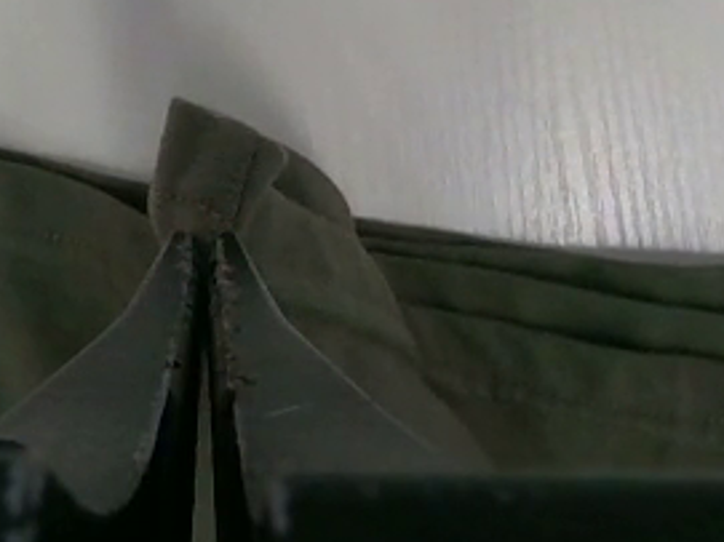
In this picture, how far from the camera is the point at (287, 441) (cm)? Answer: 8.2 centimetres
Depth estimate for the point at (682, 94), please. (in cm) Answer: 26.2 centimetres
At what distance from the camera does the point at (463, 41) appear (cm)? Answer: 25.3 centimetres
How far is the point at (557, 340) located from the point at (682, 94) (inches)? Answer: 2.6 inches
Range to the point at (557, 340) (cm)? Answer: 25.4 centimetres
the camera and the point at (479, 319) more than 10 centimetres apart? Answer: yes
